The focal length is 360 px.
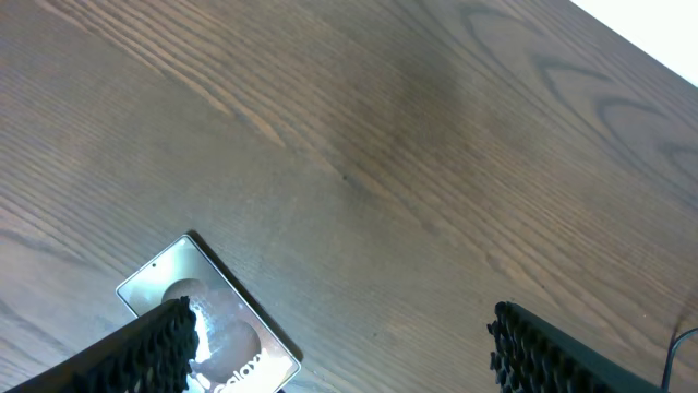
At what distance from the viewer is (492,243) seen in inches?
15.05

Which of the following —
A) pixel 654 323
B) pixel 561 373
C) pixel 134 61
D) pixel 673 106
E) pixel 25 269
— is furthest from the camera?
pixel 673 106

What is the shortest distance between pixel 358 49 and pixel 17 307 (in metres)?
0.394

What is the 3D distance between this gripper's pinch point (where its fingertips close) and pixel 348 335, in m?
0.268

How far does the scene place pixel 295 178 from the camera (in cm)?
35.3

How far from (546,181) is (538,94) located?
0.343 ft

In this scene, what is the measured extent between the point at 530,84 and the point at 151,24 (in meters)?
0.417

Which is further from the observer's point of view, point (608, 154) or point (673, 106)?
point (673, 106)

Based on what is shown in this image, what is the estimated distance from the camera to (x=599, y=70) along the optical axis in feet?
1.433

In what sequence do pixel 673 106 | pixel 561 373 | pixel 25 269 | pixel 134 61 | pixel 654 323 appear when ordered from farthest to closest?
pixel 673 106 > pixel 654 323 > pixel 134 61 > pixel 25 269 > pixel 561 373

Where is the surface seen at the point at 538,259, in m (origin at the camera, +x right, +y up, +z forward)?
(0.206, -0.069, 0.390)

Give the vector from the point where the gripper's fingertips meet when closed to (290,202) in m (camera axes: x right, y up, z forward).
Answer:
(-0.059, 0.028, 0.254)

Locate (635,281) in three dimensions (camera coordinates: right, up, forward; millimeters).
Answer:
(330, -98, 408)

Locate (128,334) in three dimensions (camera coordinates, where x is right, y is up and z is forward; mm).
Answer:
(-46, -28, 72)

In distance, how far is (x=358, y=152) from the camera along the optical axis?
368mm

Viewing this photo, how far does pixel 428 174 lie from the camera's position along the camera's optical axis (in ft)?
1.243

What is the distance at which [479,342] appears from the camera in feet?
1.201

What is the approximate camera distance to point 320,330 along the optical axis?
0.340 metres

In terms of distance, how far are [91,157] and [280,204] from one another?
6.98 inches

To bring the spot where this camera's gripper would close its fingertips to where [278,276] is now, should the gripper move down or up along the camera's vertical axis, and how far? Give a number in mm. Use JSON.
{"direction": "down", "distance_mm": 43}

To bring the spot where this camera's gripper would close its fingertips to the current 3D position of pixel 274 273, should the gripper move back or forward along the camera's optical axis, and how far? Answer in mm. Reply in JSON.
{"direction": "forward", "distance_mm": 243}

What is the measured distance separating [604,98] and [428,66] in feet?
0.760

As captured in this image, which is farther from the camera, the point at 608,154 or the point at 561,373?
the point at 608,154

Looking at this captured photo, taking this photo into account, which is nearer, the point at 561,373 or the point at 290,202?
the point at 561,373

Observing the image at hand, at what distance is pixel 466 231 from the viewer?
0.379 metres

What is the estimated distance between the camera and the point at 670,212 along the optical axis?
430mm

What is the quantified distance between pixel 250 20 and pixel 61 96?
0.626 feet
